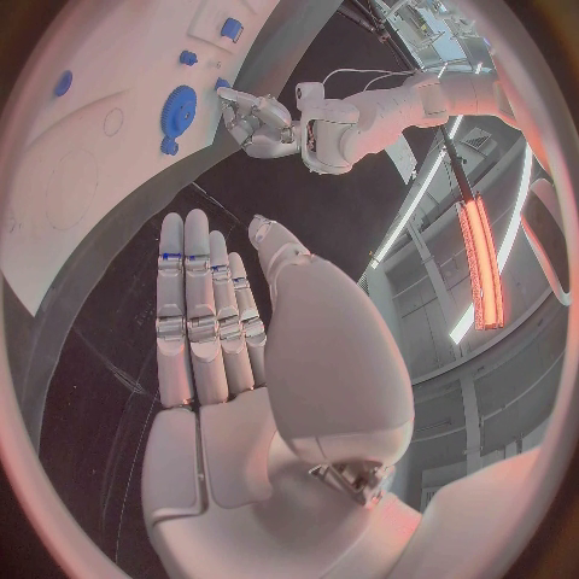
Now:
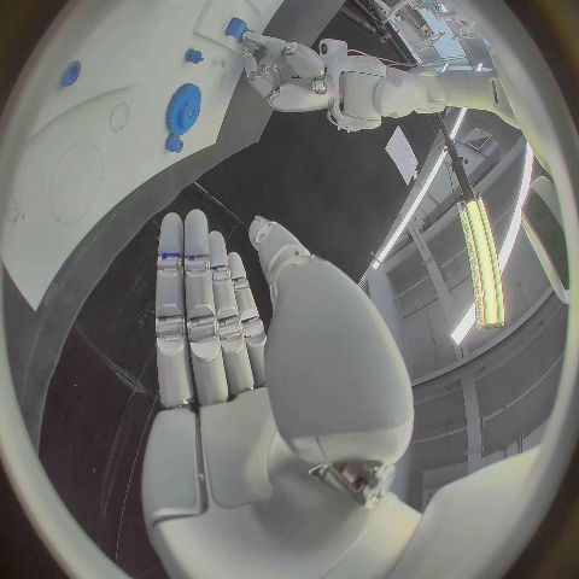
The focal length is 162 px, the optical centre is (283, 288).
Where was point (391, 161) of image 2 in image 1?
[390, 160]
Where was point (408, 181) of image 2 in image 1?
[407, 181]
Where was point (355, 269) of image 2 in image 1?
[354, 269]
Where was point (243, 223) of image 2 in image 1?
[241, 223]
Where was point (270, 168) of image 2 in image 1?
[269, 168]
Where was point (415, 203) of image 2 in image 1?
[414, 202]
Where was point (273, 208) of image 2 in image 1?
[272, 207]
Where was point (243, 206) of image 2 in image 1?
[241, 206]
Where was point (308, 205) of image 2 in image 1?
[306, 205]
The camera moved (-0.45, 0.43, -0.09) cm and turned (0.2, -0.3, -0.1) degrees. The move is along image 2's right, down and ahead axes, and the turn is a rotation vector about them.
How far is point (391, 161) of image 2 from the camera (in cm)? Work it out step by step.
In image 1: (390, 160)
Lens distortion: too large to triangulate
Depth by eye: about 86.8 cm
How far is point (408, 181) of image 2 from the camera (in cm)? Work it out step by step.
In image 1: (407, 181)
Lens distortion: too large to triangulate
Depth by eye: about 90.4 cm
